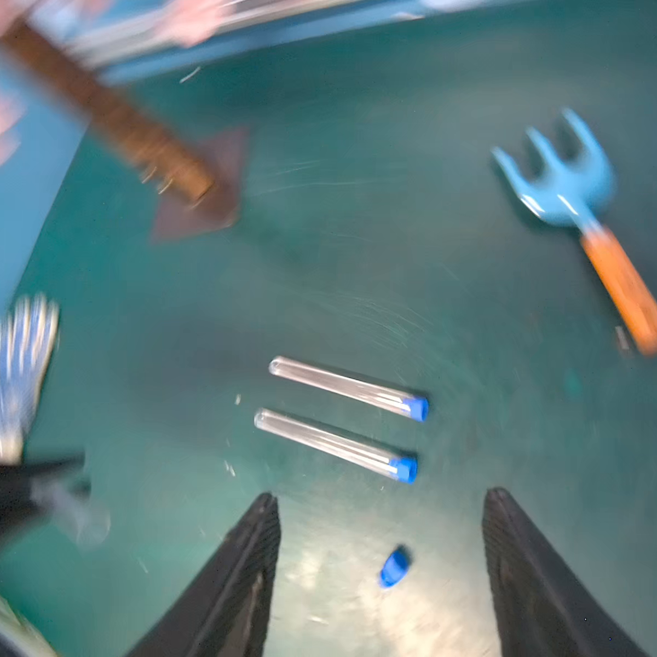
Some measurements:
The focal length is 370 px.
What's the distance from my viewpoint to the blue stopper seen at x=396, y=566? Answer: It's 27.2 centimetres away.
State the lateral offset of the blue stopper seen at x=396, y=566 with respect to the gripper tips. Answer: That's 1.6 centimetres to the right.
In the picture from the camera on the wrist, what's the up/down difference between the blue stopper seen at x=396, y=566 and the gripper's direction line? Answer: Moving 19.4 centimetres down aligns it.
